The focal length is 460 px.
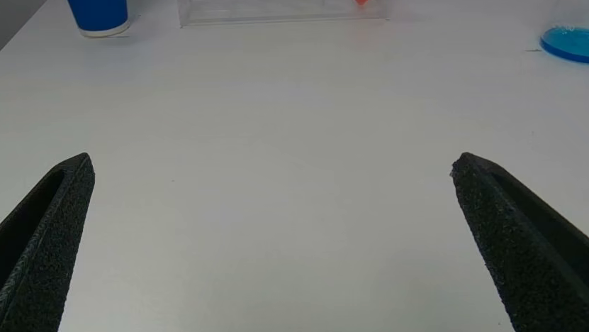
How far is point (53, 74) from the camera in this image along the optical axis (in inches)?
17.40

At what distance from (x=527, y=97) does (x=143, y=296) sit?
352 mm

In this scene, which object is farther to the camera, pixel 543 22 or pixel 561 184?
pixel 543 22

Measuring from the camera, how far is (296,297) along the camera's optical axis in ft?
0.819

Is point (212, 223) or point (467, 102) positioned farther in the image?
point (467, 102)

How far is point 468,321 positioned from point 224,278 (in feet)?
0.427

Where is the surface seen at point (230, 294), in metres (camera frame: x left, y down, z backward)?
(0.036, 0.071, -0.249)

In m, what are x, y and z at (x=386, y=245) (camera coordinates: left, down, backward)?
(-0.054, 0.047, -0.281)

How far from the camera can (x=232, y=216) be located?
11.65 inches

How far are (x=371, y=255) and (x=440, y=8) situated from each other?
397 mm

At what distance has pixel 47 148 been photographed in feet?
1.143

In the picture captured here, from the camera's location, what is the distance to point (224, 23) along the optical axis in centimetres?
53.8

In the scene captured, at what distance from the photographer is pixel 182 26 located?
1.744 ft

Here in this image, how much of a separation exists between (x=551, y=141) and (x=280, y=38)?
0.277 metres

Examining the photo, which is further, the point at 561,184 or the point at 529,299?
the point at 561,184

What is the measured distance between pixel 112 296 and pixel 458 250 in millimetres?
202

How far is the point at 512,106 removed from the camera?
0.403 m

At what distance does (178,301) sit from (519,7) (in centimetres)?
52.6

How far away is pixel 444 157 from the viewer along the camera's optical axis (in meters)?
0.347

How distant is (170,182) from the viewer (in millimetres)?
319

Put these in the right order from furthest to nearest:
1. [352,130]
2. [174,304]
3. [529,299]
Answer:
1. [352,130]
2. [174,304]
3. [529,299]

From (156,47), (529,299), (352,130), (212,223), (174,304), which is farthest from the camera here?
(156,47)

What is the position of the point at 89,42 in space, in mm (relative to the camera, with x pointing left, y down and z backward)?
(235, -142, -503)
